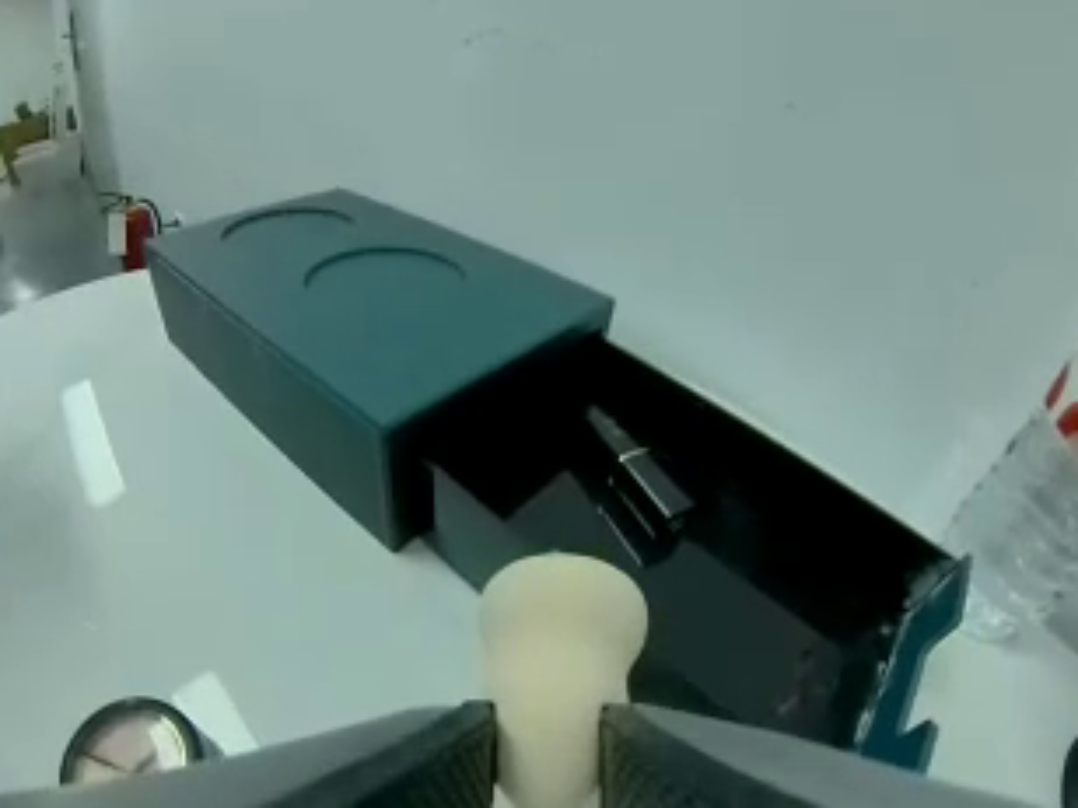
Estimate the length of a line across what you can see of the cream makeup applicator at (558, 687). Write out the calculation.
Real size ≈ 3.3 cm
Edge pixels: (484, 687), (628, 687)
Size in pixels = 628 − 484 = 144 px
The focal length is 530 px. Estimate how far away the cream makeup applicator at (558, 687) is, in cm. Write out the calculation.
Distance = focal length × real size ÷ size in pixels = 530 × 3.3 ÷ 144 = 12.1 cm
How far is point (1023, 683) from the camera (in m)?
0.196
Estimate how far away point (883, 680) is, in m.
0.189
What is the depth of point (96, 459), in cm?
22.4
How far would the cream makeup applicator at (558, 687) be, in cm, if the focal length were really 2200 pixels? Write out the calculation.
Distance = focal length × real size ÷ size in pixels = 2200 × 3.3 ÷ 144 = 50.4 cm
